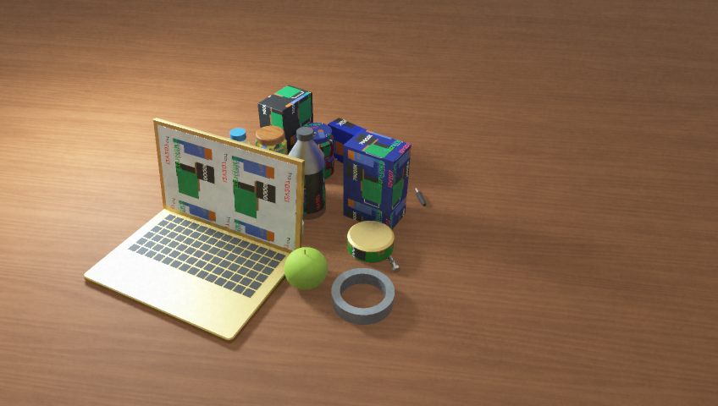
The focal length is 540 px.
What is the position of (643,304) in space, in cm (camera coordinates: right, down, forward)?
(47.6, 16.9, 89.5)

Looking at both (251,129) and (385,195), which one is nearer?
(385,195)

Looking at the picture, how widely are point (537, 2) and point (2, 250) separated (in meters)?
2.01

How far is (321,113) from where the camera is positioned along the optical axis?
4.578 feet

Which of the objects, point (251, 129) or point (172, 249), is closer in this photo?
point (172, 249)

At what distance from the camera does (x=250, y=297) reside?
87.7 centimetres

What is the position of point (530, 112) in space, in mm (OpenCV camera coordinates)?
(453, -238, 1417)

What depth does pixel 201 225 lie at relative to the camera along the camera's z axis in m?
1.02

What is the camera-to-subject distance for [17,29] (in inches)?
72.13

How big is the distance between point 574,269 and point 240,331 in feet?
1.93

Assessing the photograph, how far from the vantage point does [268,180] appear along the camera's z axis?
908mm

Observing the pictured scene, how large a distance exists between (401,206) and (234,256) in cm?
32.9

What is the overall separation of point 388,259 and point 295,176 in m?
0.23

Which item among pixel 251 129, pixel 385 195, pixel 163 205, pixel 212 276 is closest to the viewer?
pixel 212 276

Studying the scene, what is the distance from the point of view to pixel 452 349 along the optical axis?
817mm

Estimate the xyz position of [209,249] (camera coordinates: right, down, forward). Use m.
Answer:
(-0.270, 0.083, 0.967)

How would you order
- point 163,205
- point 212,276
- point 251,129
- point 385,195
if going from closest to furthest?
point 212,276 < point 385,195 < point 163,205 < point 251,129

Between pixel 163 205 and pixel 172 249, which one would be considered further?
pixel 163 205

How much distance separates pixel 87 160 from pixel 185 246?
41.9 cm

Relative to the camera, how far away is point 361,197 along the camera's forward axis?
3.325 feet

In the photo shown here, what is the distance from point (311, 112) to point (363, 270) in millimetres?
409

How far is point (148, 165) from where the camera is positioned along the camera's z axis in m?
1.20

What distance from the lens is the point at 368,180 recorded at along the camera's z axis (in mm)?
980
